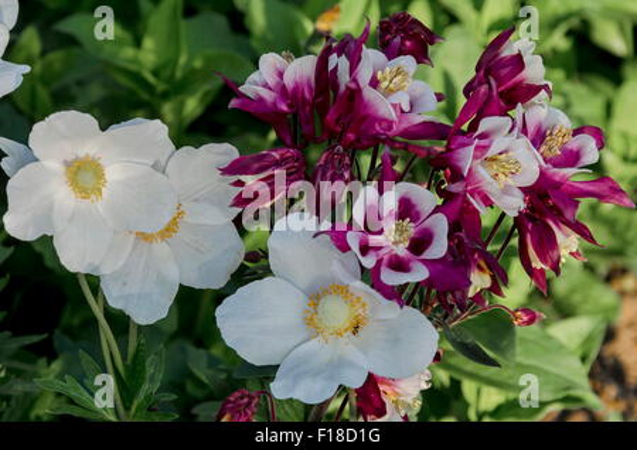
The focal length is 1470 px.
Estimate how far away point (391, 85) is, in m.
0.447
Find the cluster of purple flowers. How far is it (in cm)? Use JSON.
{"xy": [457, 157], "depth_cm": 43.1}
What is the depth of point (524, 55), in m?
0.458
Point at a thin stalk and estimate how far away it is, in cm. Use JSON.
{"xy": [109, 362], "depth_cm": 49.4}
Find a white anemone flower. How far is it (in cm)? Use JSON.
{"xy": [322, 319], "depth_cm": 45.6}
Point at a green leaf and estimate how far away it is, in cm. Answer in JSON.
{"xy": [534, 362], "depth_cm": 59.1}
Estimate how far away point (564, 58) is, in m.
0.781
